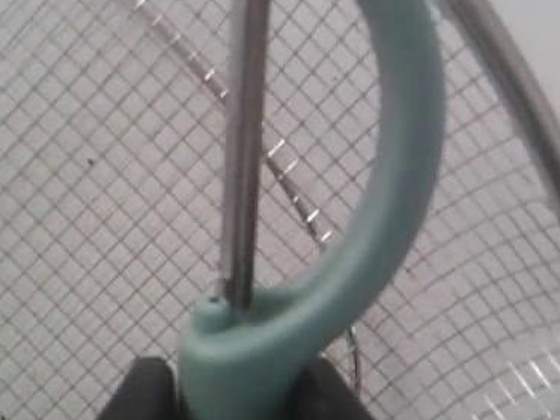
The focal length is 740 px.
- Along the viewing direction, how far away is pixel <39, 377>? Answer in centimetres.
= 19.6
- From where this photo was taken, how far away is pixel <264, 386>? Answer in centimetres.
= 10.2
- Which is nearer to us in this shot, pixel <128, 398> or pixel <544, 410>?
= pixel <128, 398>
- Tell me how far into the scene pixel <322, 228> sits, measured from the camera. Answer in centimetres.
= 19.7
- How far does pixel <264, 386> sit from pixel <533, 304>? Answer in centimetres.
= 12.1
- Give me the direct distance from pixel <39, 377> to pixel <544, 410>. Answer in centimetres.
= 13.5
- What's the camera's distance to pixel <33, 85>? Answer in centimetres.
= 19.2
